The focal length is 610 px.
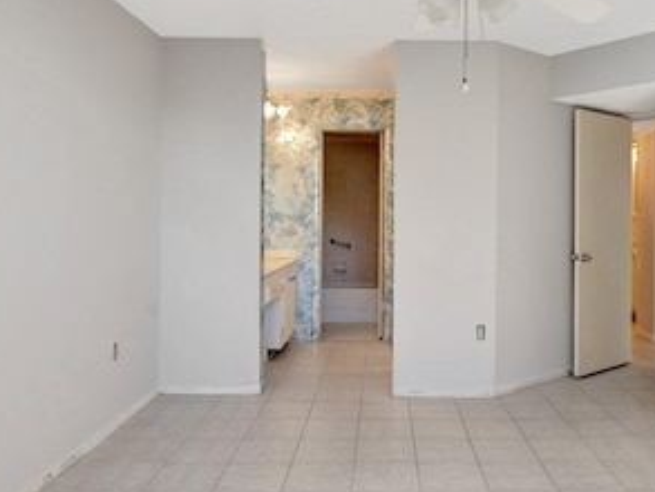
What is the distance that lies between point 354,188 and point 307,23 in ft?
14.3

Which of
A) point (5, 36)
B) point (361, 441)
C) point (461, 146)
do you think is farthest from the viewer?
point (461, 146)

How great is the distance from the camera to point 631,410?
12.2 ft

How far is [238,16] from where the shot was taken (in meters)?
3.70

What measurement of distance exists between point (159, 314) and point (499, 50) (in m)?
2.93

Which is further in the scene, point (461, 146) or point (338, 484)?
point (461, 146)

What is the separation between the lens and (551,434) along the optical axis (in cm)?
336

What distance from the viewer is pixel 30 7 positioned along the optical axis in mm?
2771

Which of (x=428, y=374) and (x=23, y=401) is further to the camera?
(x=428, y=374)

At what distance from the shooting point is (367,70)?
15.9 ft

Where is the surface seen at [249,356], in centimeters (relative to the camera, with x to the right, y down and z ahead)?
(-50, 75, 430)

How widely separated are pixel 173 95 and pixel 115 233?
3.75 ft

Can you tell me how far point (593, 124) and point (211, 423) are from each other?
11.3 ft

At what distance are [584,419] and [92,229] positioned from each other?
303 cm

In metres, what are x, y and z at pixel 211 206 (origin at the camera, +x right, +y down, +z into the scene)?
(-0.76, -0.27, 4.25)

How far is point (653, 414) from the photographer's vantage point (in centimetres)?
362

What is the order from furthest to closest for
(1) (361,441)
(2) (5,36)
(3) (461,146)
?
(3) (461,146)
(1) (361,441)
(2) (5,36)

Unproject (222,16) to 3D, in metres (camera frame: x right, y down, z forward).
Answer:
(-0.61, -1.38, 3.72)

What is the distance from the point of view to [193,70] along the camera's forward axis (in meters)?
4.25

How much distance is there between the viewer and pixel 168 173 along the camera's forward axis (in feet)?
14.1

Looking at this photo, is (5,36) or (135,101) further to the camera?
(135,101)

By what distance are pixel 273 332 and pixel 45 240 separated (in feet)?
8.74

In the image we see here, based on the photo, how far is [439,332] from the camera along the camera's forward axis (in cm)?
414
